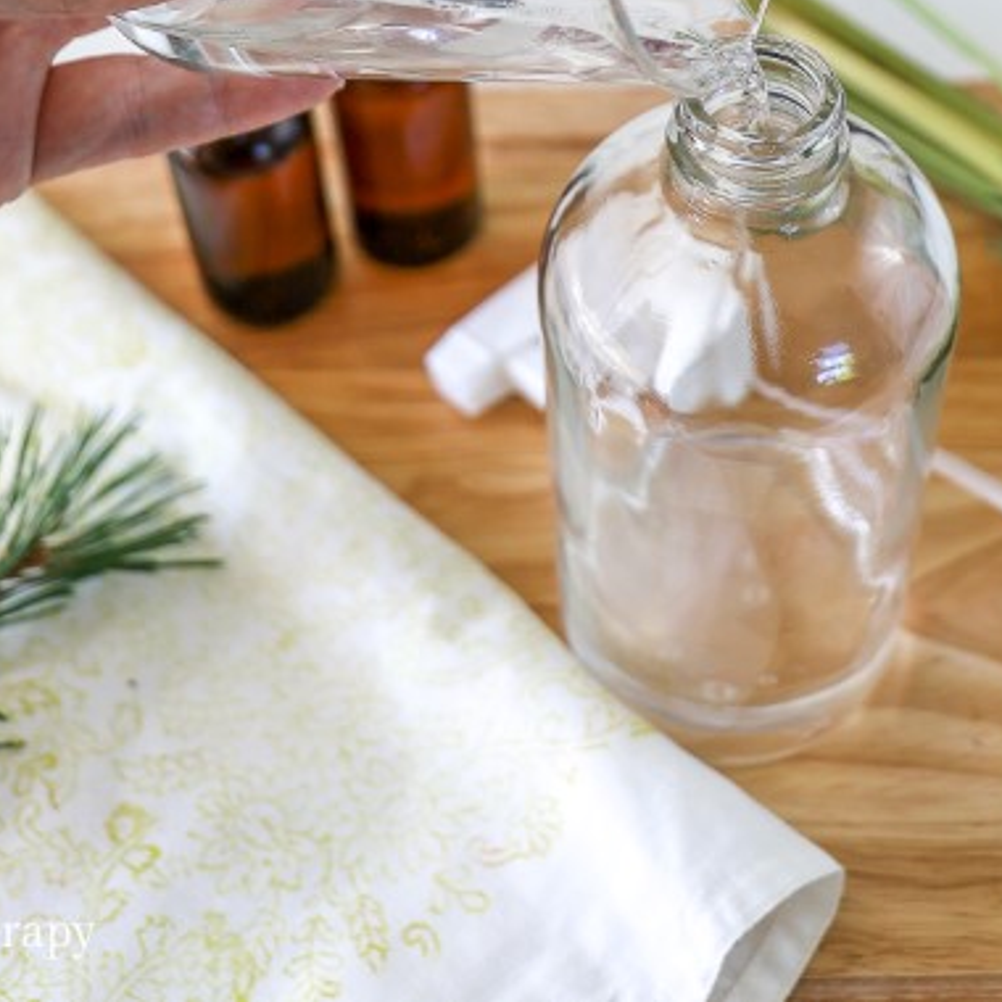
Can you measure the clear glass bottle at pixel (742, 402) to the dark brown glass bottle at pixel (259, 220) (centimeters)? Answer in JSON.
=> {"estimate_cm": 11.0}
Please give distance of point (726, 557) from point (663, 692). (Unit: centimeters) Answer in JSON.
=> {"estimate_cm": 2.8}
How far is point (494, 620) away from point (80, 718) (centimeters)? Answer in JSON.
=> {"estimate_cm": 6.9}
The clear glass bottle at pixel (742, 402) — depth (centimeters)? Answer in JSON.
=> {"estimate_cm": 44.8}
Please report the distance between the lens and the dark brown glass bottle at pixel (259, 220). (Unit: centimeters) Answer in JSON.
=> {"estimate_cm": 51.3}
Point (80, 718) — depth (centimeters)? Answer in JSON.
=> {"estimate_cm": 45.8}
